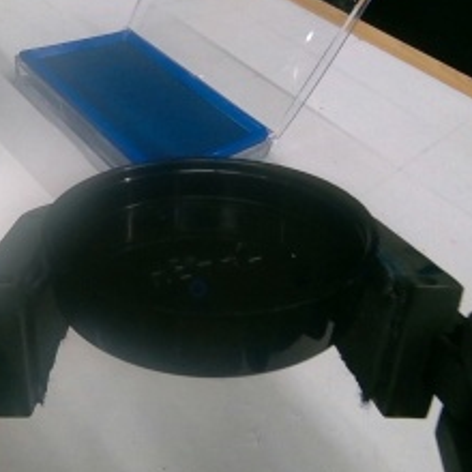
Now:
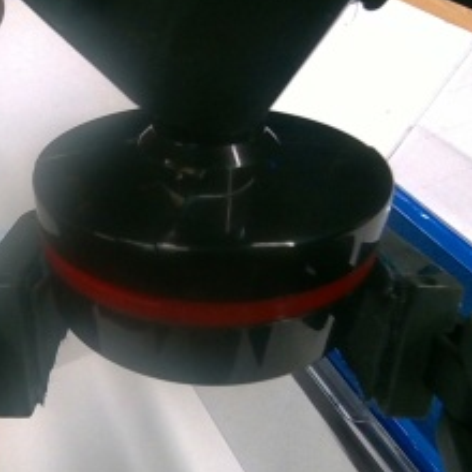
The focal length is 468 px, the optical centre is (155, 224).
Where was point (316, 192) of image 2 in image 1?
moved
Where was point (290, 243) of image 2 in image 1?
moved
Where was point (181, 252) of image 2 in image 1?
moved
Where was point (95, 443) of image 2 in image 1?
out of view
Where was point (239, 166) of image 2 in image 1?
out of view
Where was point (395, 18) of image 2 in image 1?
out of view
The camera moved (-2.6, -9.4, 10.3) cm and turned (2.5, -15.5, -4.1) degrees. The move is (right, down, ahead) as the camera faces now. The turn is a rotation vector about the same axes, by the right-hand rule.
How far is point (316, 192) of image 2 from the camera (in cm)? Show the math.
Same point in image 1: it moved, so can't triangulate
Depth ≈ 7.0 cm
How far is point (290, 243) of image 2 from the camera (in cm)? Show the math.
Same point in image 1: it moved, so can't triangulate
Depth ≈ 6.2 cm
